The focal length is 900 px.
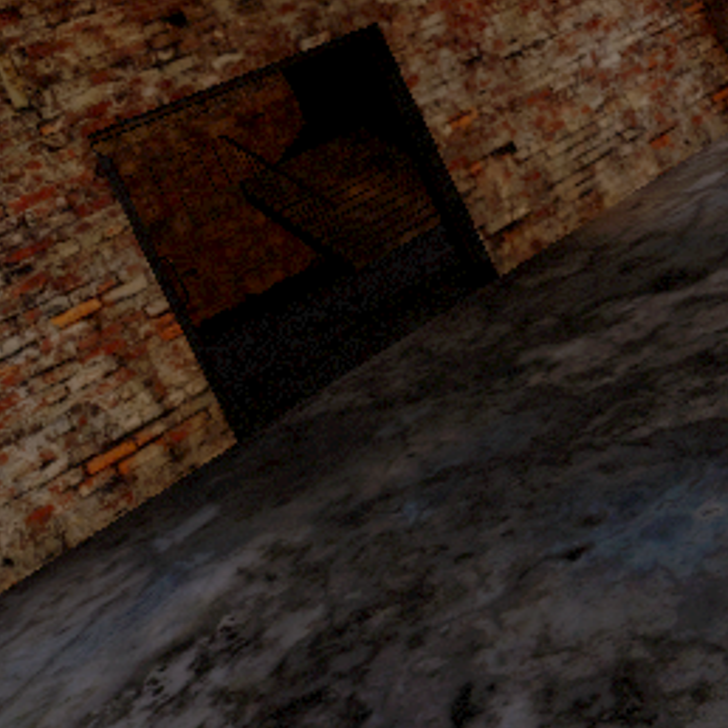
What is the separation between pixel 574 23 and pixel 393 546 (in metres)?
5.70

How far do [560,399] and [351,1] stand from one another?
13.0ft

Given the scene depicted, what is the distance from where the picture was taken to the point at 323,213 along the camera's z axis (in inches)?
509

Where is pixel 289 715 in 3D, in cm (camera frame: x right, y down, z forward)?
(-20, 93, 276)

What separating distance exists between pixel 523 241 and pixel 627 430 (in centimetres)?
403

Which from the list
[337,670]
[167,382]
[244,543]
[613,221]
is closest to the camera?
[337,670]

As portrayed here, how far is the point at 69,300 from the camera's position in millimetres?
5612

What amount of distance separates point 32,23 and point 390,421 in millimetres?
3369

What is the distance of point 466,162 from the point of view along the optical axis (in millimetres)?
6939

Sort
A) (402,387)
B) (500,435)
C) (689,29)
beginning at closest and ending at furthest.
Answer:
(500,435) < (402,387) < (689,29)

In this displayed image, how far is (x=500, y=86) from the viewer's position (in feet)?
23.3

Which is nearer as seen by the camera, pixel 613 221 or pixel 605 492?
pixel 605 492

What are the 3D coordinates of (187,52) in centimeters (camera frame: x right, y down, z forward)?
(-121, -215, 593)

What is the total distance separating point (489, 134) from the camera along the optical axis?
7.04 meters

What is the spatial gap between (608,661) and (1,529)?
414cm

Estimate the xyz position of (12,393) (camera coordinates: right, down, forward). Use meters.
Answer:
(-2.04, 0.12, 5.48)

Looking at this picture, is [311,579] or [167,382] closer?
[311,579]

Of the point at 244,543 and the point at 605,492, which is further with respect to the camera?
the point at 244,543

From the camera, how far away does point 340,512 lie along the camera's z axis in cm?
402

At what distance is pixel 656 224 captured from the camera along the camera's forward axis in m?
6.15

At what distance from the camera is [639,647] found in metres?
2.25

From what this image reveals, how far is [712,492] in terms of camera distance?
268 centimetres

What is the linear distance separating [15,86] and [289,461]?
9.37 ft
